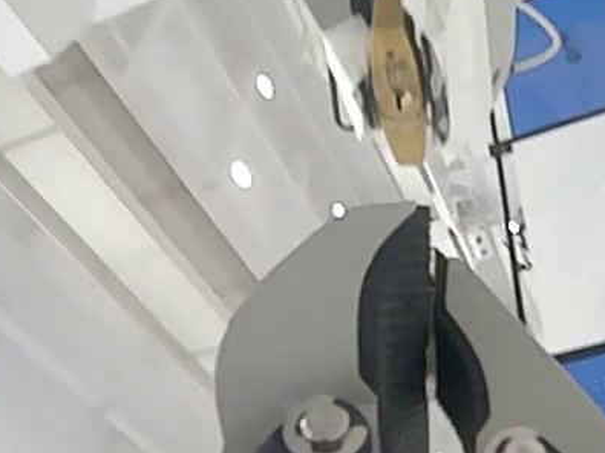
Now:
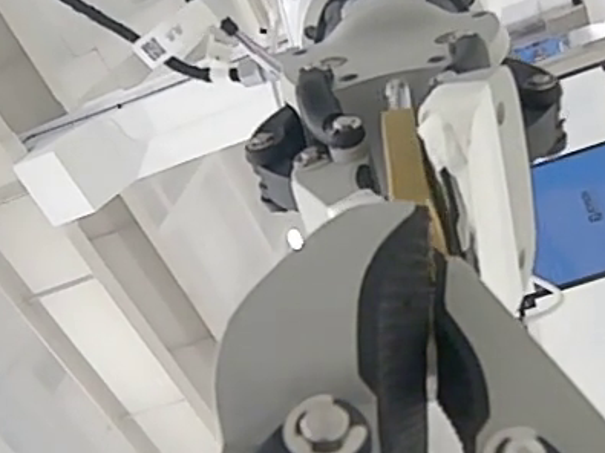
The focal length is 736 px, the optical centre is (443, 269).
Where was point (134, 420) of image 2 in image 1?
[113, 272]
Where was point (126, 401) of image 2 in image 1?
[104, 255]
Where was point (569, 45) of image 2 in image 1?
out of view
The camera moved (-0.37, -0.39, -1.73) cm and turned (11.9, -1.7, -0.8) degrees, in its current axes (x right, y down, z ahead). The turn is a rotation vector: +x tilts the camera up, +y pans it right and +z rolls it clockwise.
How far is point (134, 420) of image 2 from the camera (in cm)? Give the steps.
Same point in image 1: (113, 272)
Lens distortion: small
With the camera's turn undone = (113, 272) rotated by (-11.9, 1.7, 0.8) degrees = (131, 422)
Parallax in x = 131 − 134 = -3 px, too small to triangulate
Depth ≈ 421.3 cm
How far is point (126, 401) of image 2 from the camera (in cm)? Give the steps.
Same point in image 1: (104, 255)
Lens distortion: small
With the camera's turn undone = (104, 255) rotated by (-11.9, 1.7, 0.8) degrees = (124, 404)
Parallax in y = 404 − 401 = 3 px, too small to triangulate
Depth ≈ 415.3 cm
